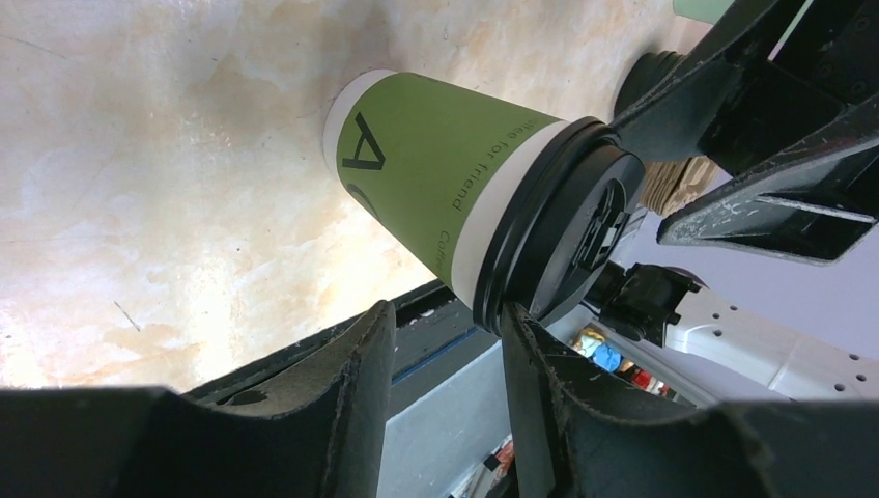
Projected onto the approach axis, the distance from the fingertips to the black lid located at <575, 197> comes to 1.6 cm.
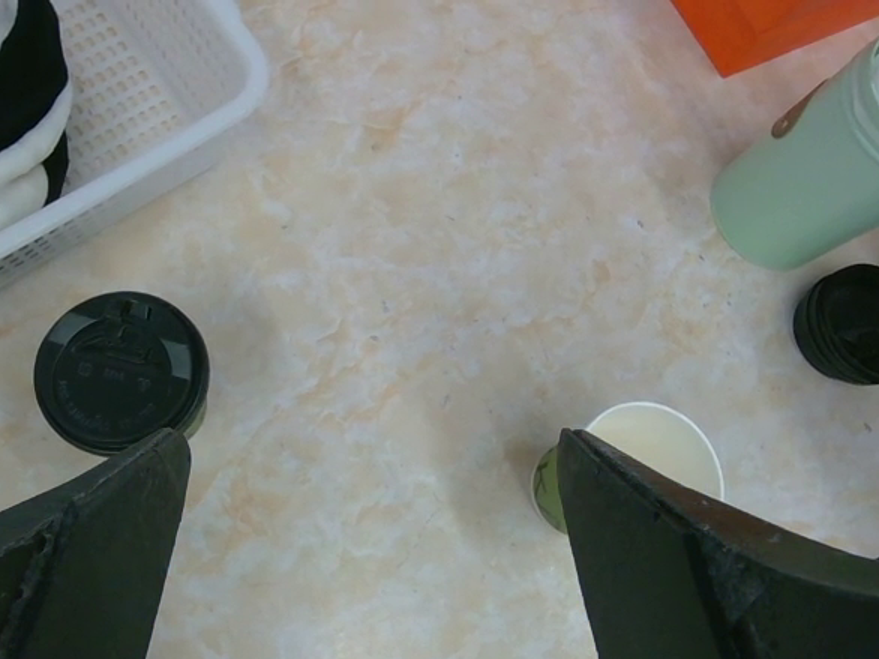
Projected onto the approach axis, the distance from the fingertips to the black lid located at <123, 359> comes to 13.7 cm.
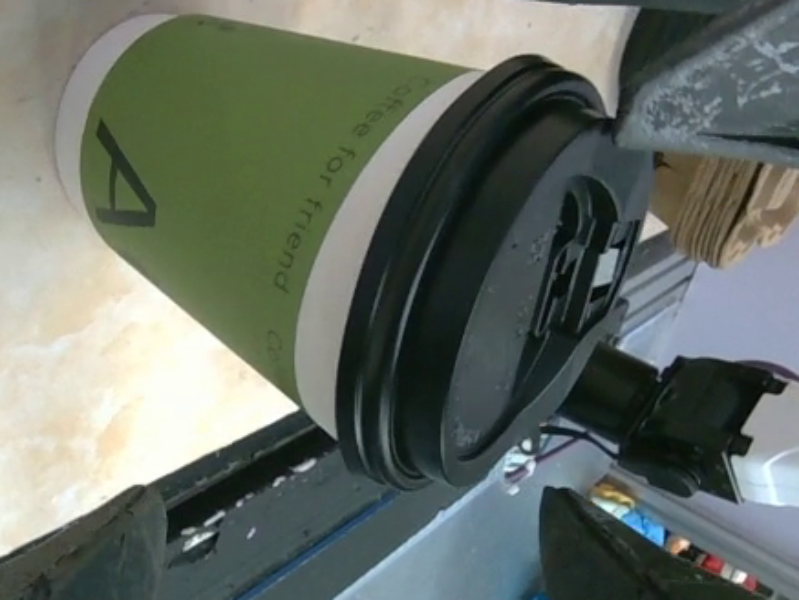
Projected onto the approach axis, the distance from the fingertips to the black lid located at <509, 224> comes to 2.0 cm.
